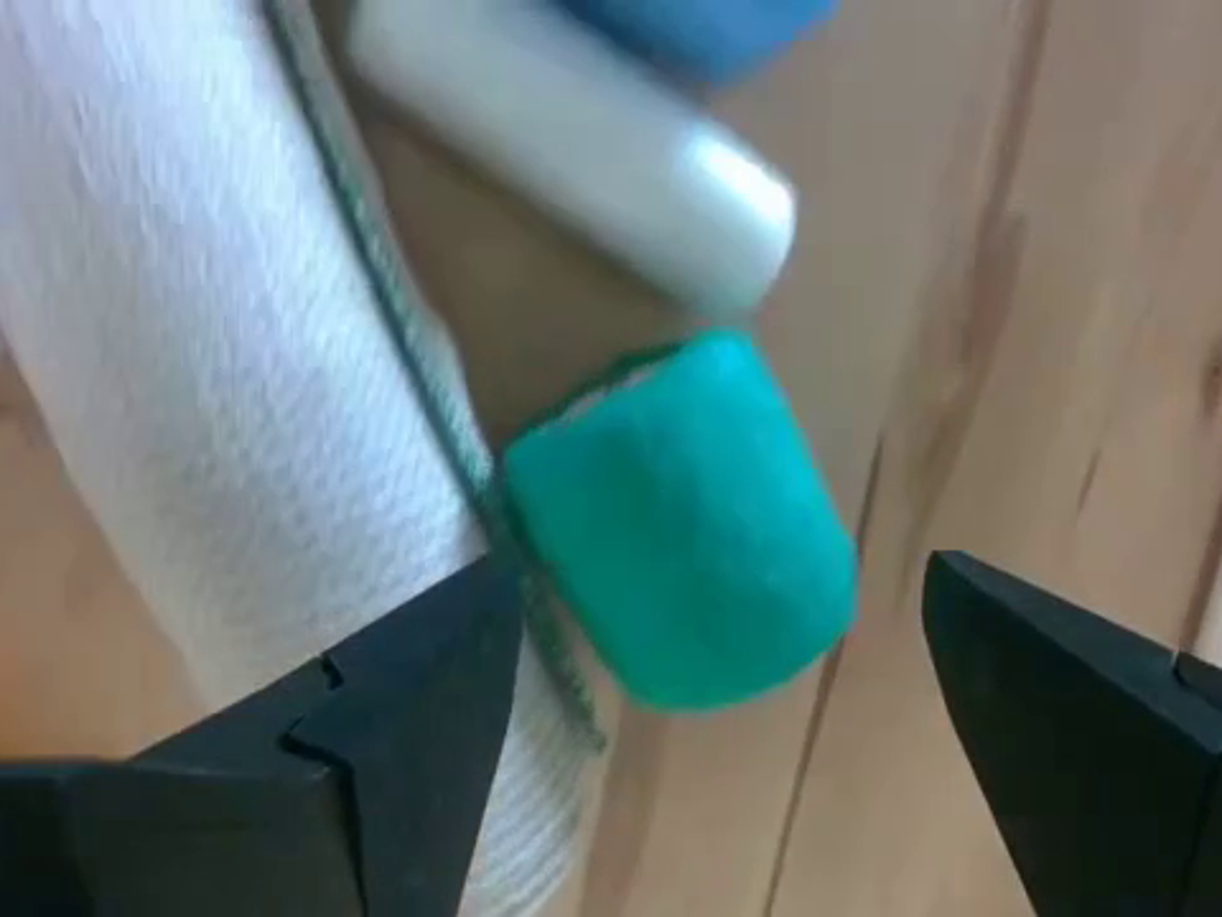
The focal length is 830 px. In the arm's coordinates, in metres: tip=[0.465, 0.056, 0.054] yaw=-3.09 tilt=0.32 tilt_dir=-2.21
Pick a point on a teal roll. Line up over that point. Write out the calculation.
Teal roll: pixel (683, 520)
Spot straight below the gripper: (715, 571)
Error right in the picture ≈ -0.005 m
Error up in the picture ≈ 0.008 m
Picture right, in the arm's axes = (cos(yaw), sin(yaw)) = (cos(-3.09), sin(-3.09)) = (-0.999, -0.052)
Picture up, in the arm's axes = (-sin(yaw), cos(yaw)) = (0.052, -0.999)
Move = error right × picture right + error up × picture up = -0.005 × (-0.999, -0.052) + 0.008 × (0.052, -0.999) = (0.005, -0.008) m
Target = tip + move = (0.465, 0.056) + (0.005, -0.008) = (0.470, 0.048) m
Distance to move = √(0.005² + (-0.008)²) = 0.009 m
Lined up before moving (within 0.02 m)? 0.009 < 0.02, so yes
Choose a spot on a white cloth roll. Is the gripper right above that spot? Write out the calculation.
White cloth roll: pixel (189, 383)
Spot straight below the gripper: (715, 571)
Error right in the picture ≈ -0.072 m
Error up in the picture ≈ 0.029 m
Picture right, in the arm's axes = (cos(yaw), sin(yaw)) = (cos(-3.09), sin(-3.09)) = (-0.999, -0.052)
Picture up, in the arm's axes = (-sin(yaw), cos(yaw)) = (0.052, -0.999)
Move = error right × picture right + error up × picture up = -0.072 × (-0.999, -0.052) + 0.029 × (0.052, -0.999) = (0.073, -0.025) m
Target = tip + move = (0.465, 0.056) + (0.073, -0.025) = (0.538, 0.031) m
Distance to move = √(0.073² + (-0.025)²) = 0.077 m
Lined up (within 0.02 m)? 0.077 ≥ 0.02, so no
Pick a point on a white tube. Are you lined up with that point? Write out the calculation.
White tube: pixel (581, 154)
Spot straight below the gripper: (715, 571)
Error right in the picture ≈ -0.018 m
Error up in the picture ≈ 0.066 m
Picture right, in the arm's axes = (cos(yaw), sin(yaw)) = (cos(-3.09), sin(-3.09)) = (-0.999, -0.052)
Picture up, in the arm's axes = (-sin(yaw), cos(yaw)) = (0.052, -0.999)
Move = error right × picture right + error up × picture up = -0.018 × (-0.999, -0.052) + 0.066 × (0.052, -0.999) = (0.021, -0.065) m
Target = tip + move = (0.465, 0.056) + (0.021, -0.065) = (0.486, -0.009) m
Distance to move = √(0.021² + (-0.065)²) = 0.068 m
Lined up (within 0.02 m)? 0.068 ≥ 0.02, so no
